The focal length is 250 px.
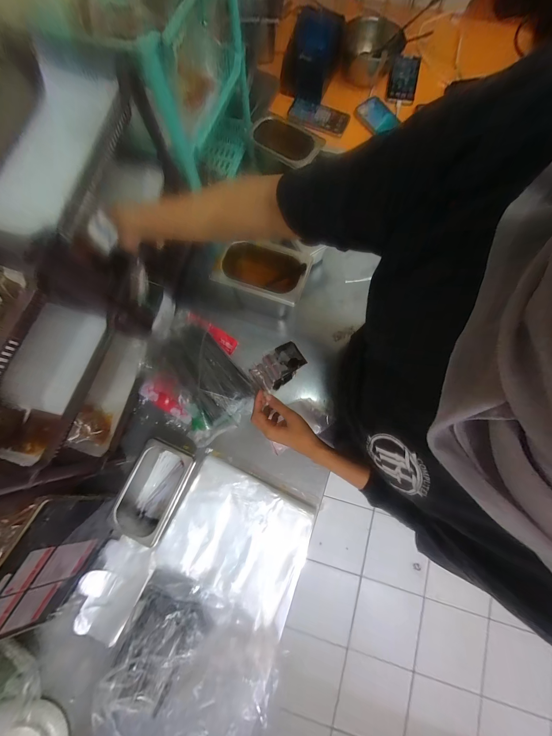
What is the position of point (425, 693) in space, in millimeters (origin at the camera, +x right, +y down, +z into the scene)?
(717, 1558, 1217)

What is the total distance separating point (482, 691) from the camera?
1175 mm

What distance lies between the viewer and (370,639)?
1.287 meters

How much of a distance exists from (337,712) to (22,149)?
91.08 inches

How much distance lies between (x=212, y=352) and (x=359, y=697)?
186.1 centimetres

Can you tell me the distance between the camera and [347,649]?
129.3cm

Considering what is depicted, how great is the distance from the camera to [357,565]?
4.342 feet

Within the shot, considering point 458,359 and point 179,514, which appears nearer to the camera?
point 458,359

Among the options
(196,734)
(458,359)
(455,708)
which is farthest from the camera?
(455,708)

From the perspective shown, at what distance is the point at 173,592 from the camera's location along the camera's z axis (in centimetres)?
47.2

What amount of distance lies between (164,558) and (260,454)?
0.271m

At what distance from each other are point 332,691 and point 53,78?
7.473 ft

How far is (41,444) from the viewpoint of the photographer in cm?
41.7

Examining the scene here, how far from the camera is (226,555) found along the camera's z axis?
50.0 centimetres

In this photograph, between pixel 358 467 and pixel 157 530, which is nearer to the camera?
pixel 358 467

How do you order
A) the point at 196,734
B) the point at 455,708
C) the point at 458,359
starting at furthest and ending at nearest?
the point at 455,708 > the point at 196,734 > the point at 458,359

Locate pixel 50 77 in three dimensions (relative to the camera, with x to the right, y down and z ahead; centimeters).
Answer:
(-33.2, -42.8, 37.4)

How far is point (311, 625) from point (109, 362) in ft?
5.430

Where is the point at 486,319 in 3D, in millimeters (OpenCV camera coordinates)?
(136, -31, 165)

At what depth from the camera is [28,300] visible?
1.008 feet

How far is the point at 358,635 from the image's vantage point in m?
1.299

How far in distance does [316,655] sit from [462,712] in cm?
67.8

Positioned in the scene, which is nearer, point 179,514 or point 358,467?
point 358,467
